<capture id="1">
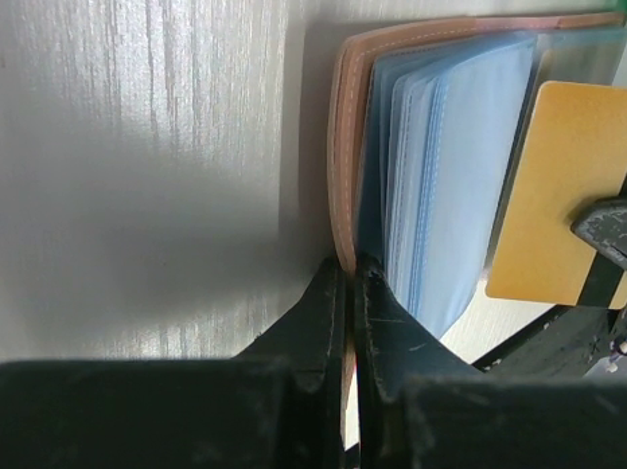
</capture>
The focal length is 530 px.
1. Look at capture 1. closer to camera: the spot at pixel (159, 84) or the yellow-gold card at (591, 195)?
The closer one is the spot at pixel (159, 84).
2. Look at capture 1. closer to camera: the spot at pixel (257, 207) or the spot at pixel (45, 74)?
the spot at pixel (45, 74)
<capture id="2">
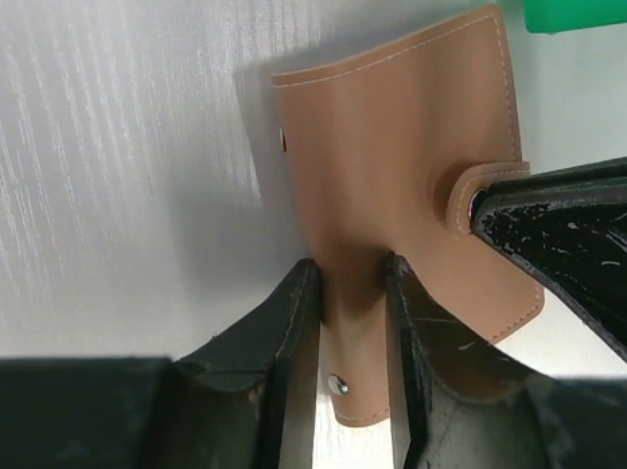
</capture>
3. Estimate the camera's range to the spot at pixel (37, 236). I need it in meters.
Depth: 0.123 meters.
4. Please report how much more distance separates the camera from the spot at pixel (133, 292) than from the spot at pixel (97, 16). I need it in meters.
The spot at pixel (133, 292) sits 0.021 meters further back.
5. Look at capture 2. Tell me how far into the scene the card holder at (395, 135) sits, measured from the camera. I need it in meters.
Somewhere near 0.137 meters.
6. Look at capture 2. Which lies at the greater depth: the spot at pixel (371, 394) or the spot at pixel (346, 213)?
The spot at pixel (371, 394) is more distant.
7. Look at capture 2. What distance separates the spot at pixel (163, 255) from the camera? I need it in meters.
The spot at pixel (163, 255) sits about 0.137 meters away.
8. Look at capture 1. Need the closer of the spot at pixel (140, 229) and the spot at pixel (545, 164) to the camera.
It looks like the spot at pixel (140, 229) is nearer.
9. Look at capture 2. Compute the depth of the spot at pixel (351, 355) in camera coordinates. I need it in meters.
I'd estimate 0.150 meters.
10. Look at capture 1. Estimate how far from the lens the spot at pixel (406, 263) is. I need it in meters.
The depth is 0.135 meters.
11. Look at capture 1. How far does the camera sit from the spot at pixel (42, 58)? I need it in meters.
Around 0.080 meters.
